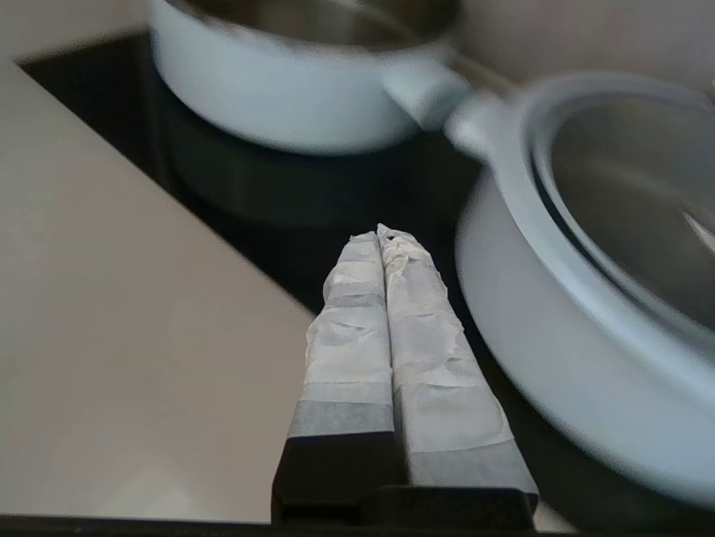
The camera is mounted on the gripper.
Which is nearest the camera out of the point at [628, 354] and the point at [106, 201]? The point at [628, 354].
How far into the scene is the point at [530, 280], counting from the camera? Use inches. 11.8 in.
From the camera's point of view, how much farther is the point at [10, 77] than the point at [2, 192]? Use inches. 3.6 in.
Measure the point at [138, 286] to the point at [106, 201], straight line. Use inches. 3.5 in.
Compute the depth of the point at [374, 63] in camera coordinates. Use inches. 15.8 in.
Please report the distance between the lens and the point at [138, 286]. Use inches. 13.9 in.
